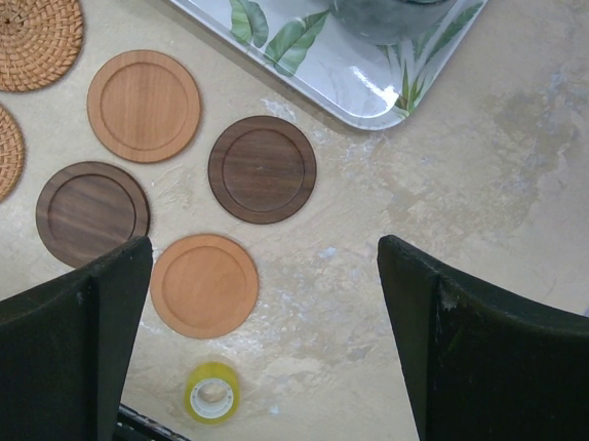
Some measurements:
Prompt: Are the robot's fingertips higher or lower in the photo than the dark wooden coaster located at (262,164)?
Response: Lower

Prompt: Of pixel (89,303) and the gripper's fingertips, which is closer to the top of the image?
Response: The gripper's fingertips

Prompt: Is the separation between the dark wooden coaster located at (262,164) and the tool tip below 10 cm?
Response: No

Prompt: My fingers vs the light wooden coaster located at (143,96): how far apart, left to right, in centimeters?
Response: 9.9 cm to the left

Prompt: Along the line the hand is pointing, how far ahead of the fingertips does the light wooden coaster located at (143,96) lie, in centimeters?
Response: Approx. 18.6 cm

